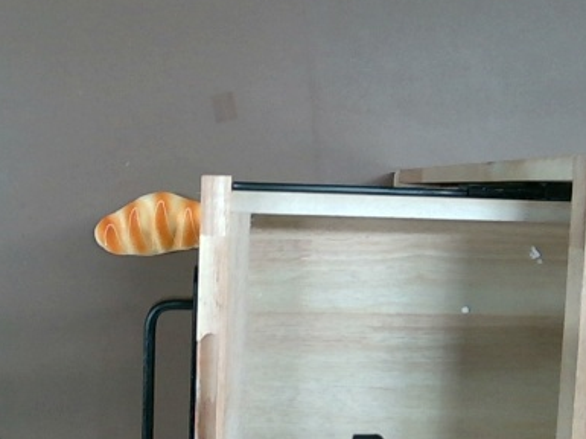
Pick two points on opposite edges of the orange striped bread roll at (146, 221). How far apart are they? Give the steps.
Actual span: about 6.0 cm
Opposite edges: (146, 195), (146, 255)
Apparent span = 255 - 195 = 60 px
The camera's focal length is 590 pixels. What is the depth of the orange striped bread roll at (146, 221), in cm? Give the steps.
Distance from the camera = focal length * actual span / apparent span = 590 * 6.0 / 60 = 59.0 cm
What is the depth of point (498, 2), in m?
0.63
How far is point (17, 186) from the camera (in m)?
0.63
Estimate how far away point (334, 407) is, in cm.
43.8
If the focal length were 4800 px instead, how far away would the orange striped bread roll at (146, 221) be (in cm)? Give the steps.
Distance from the camera = focal length * actual span / apparent span = 4800 * 6.0 / 60 = 480.0 cm
